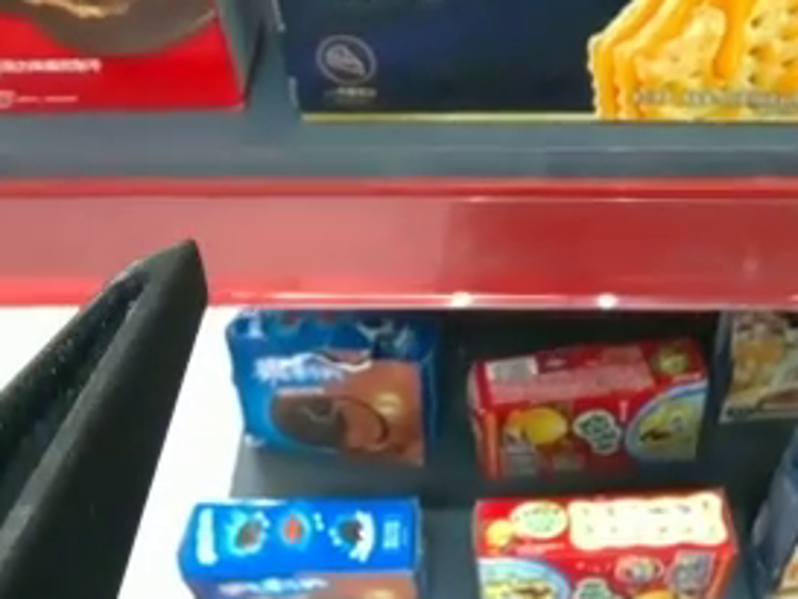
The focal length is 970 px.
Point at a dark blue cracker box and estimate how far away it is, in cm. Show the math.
Pixel: (302, 565)
Endpoints: (182, 569), (419, 565)
Size in pixels = √((419 - 182)² + (569 - 565)²) = 237 px
Actual size ≈ 11.6 cm
Distance from the camera = focal length · actual size / size in pixels = 970 · 11.6 / 237 = 47.5 cm
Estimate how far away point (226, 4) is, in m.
0.23
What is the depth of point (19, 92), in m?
0.24
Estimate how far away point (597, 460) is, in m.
0.54
